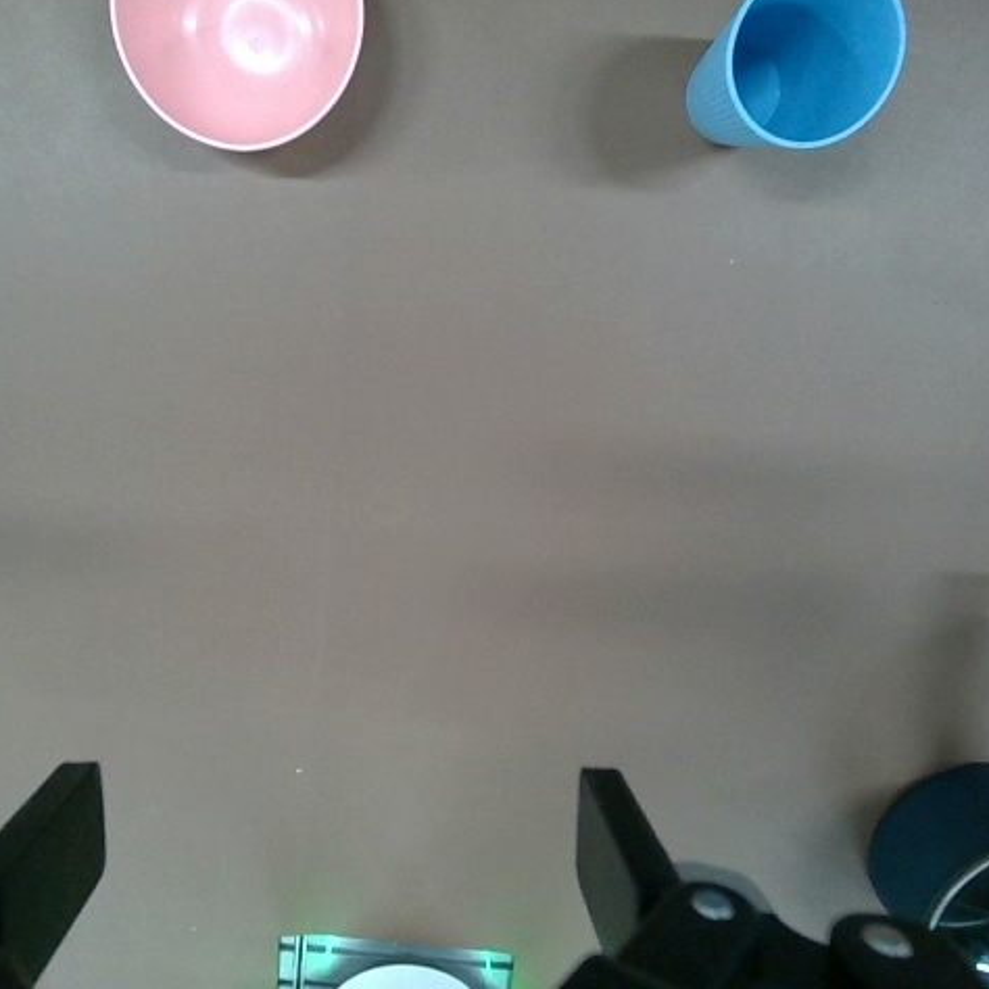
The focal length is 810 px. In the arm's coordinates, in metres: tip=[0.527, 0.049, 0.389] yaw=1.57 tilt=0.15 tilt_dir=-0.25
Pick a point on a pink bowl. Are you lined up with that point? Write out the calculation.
Pink bowl: at (240, 65)
Going straight down, the gripper lands at: (400, 428)
Gap right in the image: about -0.089 m
Gap up in the image: about 0.220 m
Image right, in the arm's axes = (cos(yaw), sin(yaw)) = (cos(1.57), sin(1.57)) = (0.001, 1.000)
Image up, in the arm's axes = (-sin(yaw), cos(yaw)) = (-1.000, 0.001)
Move = gap right * image right + gap up * image up = -0.089 * (0.001, 1.000) + 0.220 * (-1.000, 0.001) = (-0.220, -0.089) m
Target = tip + move = (0.527, 0.049) + (-0.220, -0.089) = (0.307, -0.040) m
Distance to move = sqrt((-0.220)^2 + (-0.089)^2) = 0.237 m
Lined up (within 0.02 m)? 0.237 >= 0.02, so no
